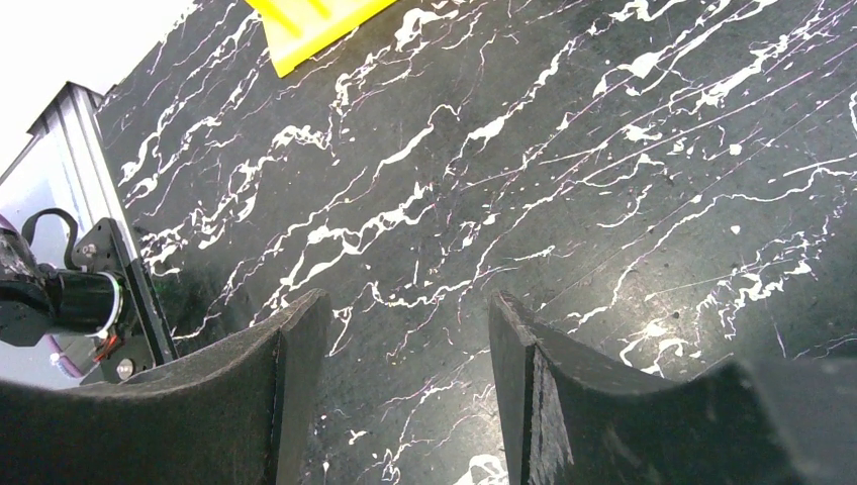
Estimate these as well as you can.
Question: Please estimate the fingertips' distance from the yellow holed rack located at (304,24). A rough figure will do. Use a full sentence.
Answer: The yellow holed rack located at (304,24) lies roughly 0.35 m from the fingertips.

